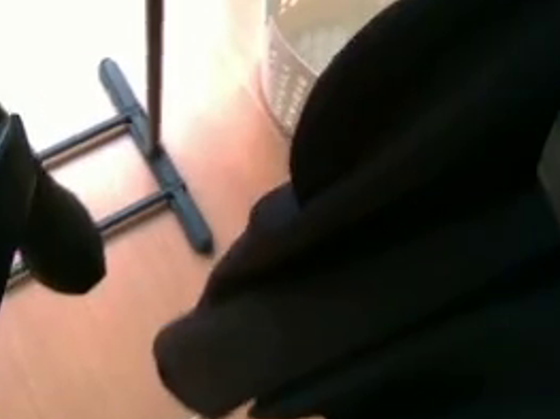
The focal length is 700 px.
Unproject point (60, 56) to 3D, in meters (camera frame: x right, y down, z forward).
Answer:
(-0.419, -0.292, 1.279)

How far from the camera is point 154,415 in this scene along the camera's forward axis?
3.670ft

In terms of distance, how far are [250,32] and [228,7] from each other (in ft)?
0.233

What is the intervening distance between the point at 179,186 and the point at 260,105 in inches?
9.08

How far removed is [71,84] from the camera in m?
1.267

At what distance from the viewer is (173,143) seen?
1.258 m

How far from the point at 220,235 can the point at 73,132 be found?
1.082 feet

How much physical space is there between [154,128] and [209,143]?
168mm

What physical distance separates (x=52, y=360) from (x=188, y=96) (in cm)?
52.8

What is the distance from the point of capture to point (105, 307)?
1.156 metres

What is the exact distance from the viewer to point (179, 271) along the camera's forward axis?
1191mm

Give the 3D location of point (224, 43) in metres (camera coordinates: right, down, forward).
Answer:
(-0.109, -0.325, 1.329)

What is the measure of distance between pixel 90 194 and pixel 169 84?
0.260m

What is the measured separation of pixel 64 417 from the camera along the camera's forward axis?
109.7 centimetres

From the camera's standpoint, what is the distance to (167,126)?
49.84 inches

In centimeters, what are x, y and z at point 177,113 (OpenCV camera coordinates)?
(-19.2, -17.9, 127.5)

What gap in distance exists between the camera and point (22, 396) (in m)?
1.098

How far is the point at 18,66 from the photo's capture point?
1.261m
